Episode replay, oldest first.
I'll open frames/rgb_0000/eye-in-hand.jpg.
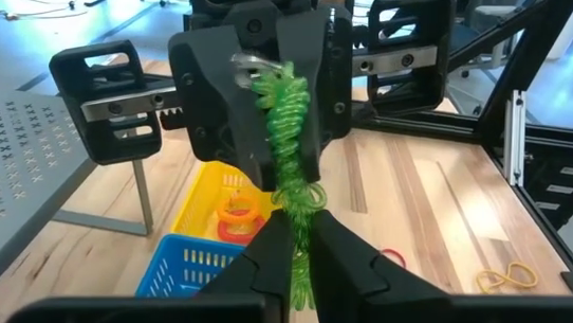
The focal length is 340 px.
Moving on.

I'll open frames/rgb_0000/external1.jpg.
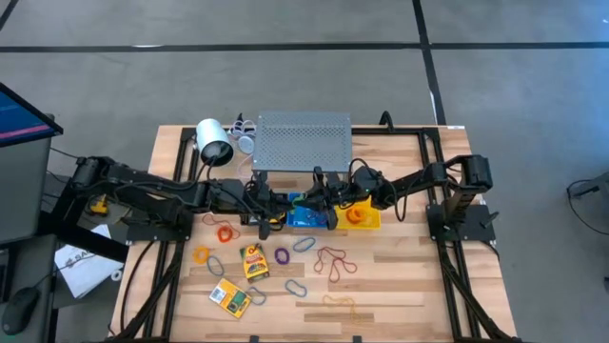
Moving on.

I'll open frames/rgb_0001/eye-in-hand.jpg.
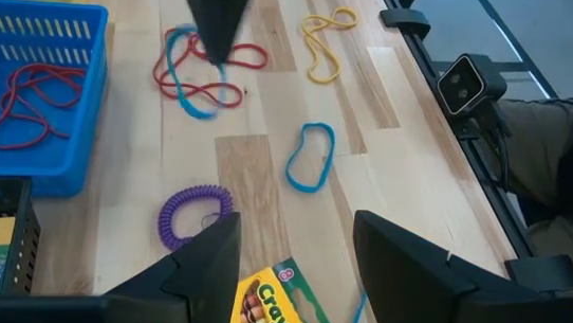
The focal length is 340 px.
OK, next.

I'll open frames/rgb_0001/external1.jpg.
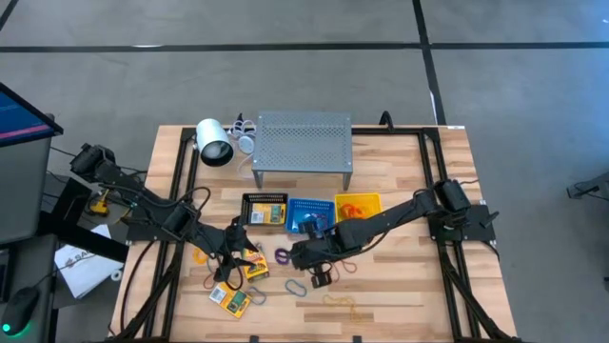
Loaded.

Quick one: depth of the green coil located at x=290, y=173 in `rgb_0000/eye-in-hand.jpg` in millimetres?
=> 100 millimeters
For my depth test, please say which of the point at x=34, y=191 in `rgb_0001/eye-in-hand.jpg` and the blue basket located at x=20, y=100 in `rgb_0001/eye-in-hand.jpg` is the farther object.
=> The blue basket located at x=20, y=100 in `rgb_0001/eye-in-hand.jpg`
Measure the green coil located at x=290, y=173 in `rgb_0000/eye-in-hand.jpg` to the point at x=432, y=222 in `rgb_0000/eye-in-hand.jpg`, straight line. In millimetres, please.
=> 401 millimeters
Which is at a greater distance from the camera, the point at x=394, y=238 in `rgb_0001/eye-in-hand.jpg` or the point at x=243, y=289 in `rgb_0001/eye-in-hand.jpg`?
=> The point at x=243, y=289 in `rgb_0001/eye-in-hand.jpg`
